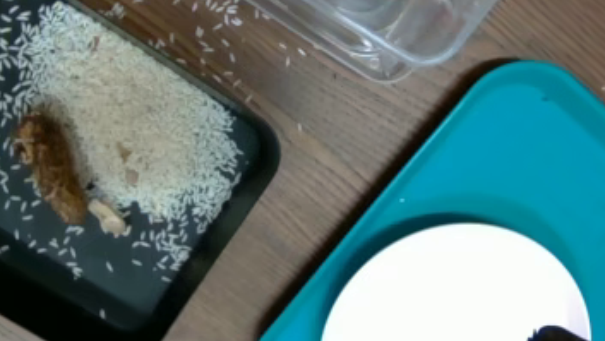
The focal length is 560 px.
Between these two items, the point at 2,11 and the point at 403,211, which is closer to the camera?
the point at 2,11

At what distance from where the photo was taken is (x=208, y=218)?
1.202 ft

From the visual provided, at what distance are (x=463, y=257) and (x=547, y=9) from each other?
0.175m

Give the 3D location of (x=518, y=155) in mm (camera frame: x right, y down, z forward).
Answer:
(146, -11, 387)

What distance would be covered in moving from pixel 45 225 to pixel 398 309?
0.244 meters

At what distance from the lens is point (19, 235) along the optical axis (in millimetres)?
353

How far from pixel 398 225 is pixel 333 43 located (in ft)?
0.427

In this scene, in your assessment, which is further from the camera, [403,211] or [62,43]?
[403,211]

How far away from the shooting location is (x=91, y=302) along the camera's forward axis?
14.51 inches

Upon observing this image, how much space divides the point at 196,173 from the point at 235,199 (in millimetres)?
31

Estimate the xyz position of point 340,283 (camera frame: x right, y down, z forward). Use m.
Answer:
(0.025, 0.077, 0.388)

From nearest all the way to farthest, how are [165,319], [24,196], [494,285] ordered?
[24,196], [165,319], [494,285]

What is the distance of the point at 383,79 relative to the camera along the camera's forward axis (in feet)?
1.203

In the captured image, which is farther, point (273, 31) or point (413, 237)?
point (413, 237)

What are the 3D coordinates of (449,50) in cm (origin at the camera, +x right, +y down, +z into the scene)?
(9.4, -7.7, 36.1)

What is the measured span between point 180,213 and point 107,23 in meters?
0.129

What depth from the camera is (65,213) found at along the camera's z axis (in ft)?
1.111

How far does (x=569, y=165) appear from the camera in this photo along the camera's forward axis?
393mm

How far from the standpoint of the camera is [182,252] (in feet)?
1.211

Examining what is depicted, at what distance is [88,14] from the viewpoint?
0.330 meters

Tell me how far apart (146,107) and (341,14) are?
5.39 inches

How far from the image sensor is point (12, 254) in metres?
0.355

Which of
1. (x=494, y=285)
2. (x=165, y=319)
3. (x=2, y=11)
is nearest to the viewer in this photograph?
(x=2, y=11)
